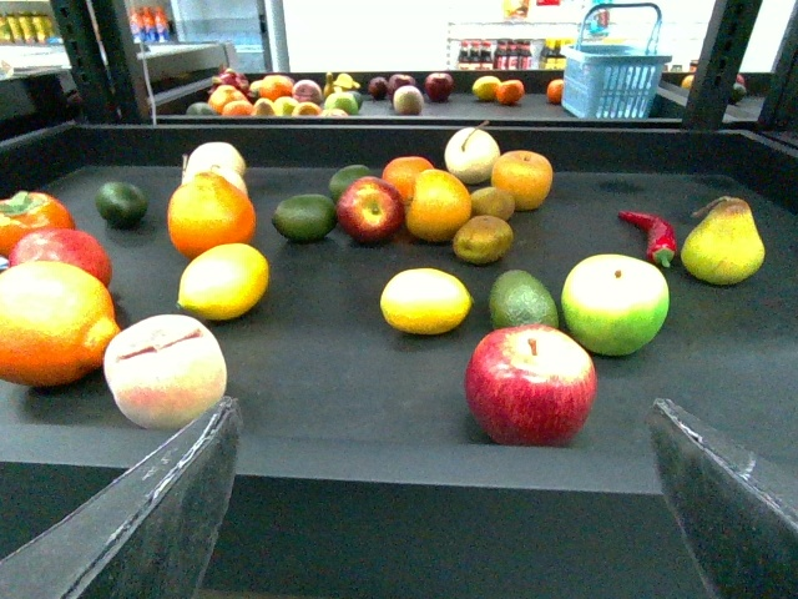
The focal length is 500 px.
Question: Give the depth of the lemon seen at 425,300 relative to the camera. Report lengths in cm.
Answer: Around 43.8cm.

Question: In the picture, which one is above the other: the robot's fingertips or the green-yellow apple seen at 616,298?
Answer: The green-yellow apple seen at 616,298 appears above the robot's fingertips in the picture.

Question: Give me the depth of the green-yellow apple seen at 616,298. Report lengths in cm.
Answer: About 39.7cm from the camera.

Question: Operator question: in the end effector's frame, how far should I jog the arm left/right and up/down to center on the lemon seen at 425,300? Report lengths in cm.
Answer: The gripper should go 1.4cm to the right and 14.5cm down.

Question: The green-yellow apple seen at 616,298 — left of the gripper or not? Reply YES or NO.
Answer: NO.

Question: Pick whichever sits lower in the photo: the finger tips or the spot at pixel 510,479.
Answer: The spot at pixel 510,479 is lower in the photo.

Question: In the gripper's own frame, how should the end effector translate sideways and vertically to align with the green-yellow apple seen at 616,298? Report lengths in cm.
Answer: Go 16.5cm to the right and 12.4cm down.

